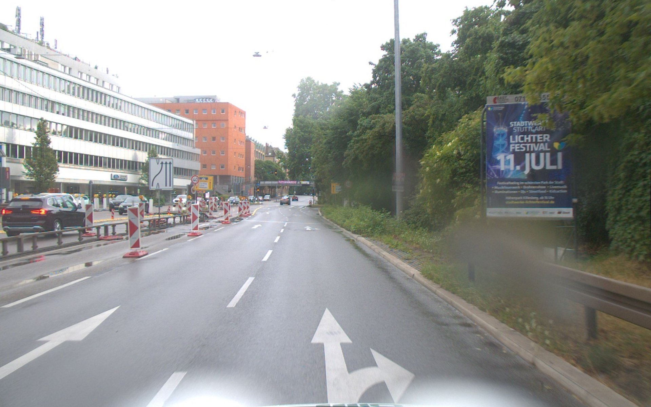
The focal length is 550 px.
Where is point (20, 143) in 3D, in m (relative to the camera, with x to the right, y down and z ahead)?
(-37.88, -6.54, 66.92)

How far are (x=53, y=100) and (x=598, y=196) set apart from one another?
8089 centimetres

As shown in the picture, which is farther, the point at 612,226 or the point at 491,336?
the point at 612,226

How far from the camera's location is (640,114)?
8817mm

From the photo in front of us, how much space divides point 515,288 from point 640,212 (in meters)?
4.26

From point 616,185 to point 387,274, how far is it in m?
5.21

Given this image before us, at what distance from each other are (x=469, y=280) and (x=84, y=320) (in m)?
5.69

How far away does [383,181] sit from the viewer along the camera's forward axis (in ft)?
102

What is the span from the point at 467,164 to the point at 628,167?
7419mm

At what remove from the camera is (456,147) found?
17766 mm

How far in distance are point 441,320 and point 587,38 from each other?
3761mm

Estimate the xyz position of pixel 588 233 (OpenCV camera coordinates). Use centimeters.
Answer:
(729, 91, 1547)

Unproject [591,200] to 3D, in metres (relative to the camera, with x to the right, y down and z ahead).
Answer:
(6.92, 0.00, 14.53)

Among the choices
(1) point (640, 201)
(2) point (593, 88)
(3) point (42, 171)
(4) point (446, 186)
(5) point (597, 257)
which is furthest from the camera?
(3) point (42, 171)

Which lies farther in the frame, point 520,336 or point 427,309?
point 427,309

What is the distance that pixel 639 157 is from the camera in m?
10.6

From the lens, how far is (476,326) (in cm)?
691

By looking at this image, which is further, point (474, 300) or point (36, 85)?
point (36, 85)

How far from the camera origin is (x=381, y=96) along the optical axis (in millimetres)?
37810

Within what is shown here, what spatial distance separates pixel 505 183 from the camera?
12087mm

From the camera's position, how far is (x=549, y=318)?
20.0 ft

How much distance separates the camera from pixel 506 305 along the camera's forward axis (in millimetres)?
7169

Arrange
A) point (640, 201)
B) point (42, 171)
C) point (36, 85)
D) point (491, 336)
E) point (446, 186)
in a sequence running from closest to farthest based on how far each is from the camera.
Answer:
point (491, 336) < point (640, 201) < point (446, 186) < point (42, 171) < point (36, 85)
